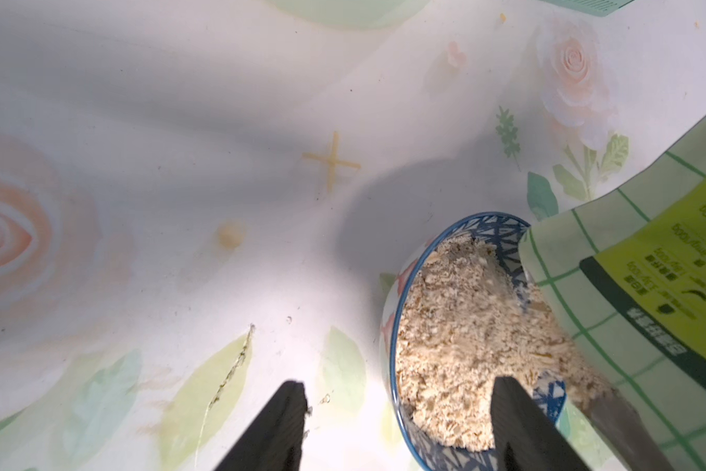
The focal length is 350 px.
The gap between the jaw tips and the bowl @ (494, 227) is about 11.2 cm.
